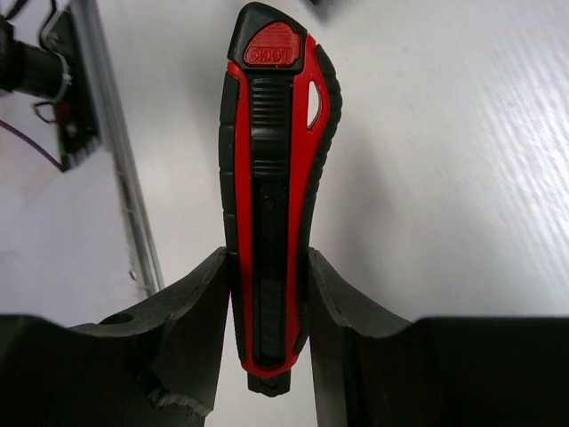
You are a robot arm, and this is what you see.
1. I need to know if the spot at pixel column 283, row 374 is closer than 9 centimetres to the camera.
No
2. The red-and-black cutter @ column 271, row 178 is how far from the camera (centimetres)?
12.1 centimetres
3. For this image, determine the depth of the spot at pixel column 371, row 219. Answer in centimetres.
25.0 centimetres
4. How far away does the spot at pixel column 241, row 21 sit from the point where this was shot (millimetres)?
109 millimetres
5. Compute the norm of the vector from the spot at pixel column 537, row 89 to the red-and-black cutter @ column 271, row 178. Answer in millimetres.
178 millimetres
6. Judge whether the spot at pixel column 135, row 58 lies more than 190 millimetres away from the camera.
Yes
